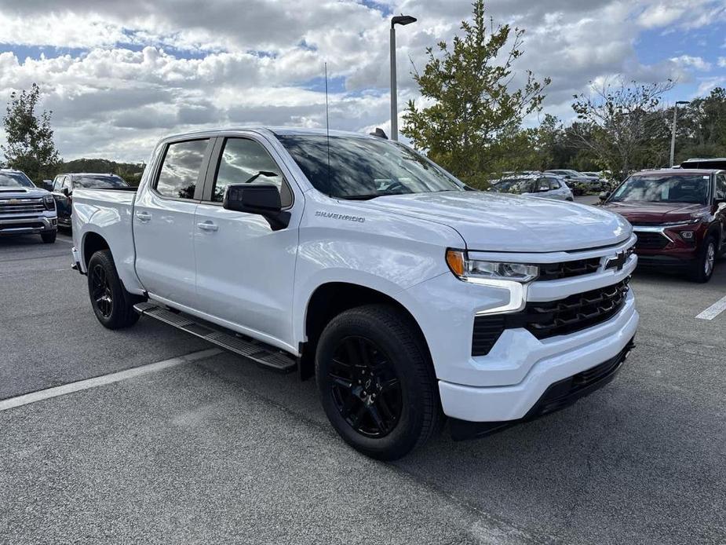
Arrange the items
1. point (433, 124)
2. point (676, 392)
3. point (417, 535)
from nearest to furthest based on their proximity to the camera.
point (417, 535), point (676, 392), point (433, 124)

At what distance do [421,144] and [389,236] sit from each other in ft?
25.4

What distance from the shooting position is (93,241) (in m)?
5.93

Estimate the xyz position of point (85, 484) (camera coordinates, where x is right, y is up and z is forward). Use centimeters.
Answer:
(-143, -109, 292)

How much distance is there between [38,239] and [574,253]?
15.1 metres

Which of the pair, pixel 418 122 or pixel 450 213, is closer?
pixel 450 213

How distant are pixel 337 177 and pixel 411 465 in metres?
1.79

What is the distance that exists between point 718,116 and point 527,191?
6790 cm

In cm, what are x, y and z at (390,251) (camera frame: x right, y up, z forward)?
(14, 11, 288)

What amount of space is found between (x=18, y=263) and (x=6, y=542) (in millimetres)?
9461

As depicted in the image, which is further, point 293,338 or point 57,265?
point 57,265

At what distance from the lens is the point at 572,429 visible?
3547mm

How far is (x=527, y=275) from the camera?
2.63 metres

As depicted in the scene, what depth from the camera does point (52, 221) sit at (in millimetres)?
13336

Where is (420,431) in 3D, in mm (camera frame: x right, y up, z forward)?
(287, -795, 2852)

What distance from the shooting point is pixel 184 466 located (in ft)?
10.2

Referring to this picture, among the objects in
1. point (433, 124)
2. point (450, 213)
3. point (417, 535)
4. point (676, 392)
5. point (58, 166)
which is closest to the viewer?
point (417, 535)

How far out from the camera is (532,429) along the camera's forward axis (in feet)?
11.7

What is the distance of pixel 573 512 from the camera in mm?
2693

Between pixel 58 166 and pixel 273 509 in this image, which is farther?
pixel 58 166

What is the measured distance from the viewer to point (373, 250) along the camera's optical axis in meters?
2.96

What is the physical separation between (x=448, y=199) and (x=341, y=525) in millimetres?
1973

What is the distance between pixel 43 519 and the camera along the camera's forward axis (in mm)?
2629
